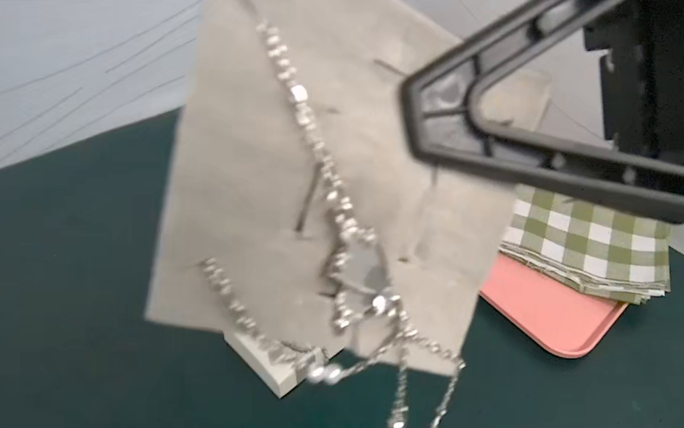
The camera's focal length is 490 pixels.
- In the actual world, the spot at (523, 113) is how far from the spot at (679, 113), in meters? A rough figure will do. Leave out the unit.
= 0.04
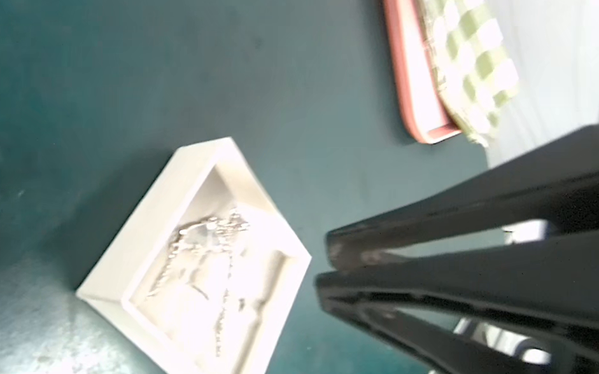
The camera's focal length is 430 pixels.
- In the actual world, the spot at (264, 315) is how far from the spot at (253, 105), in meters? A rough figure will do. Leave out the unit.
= 0.10
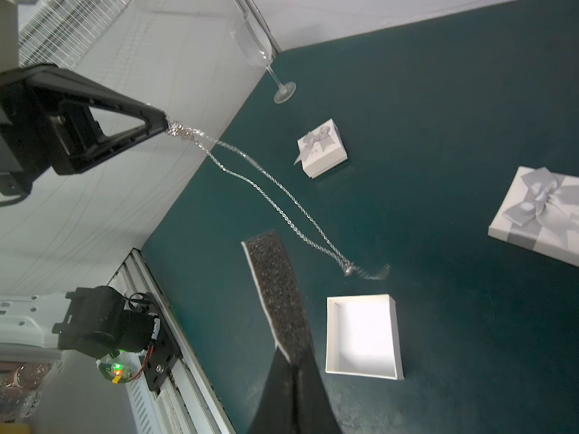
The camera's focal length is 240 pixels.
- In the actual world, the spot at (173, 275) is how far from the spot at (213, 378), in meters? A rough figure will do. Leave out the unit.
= 0.24
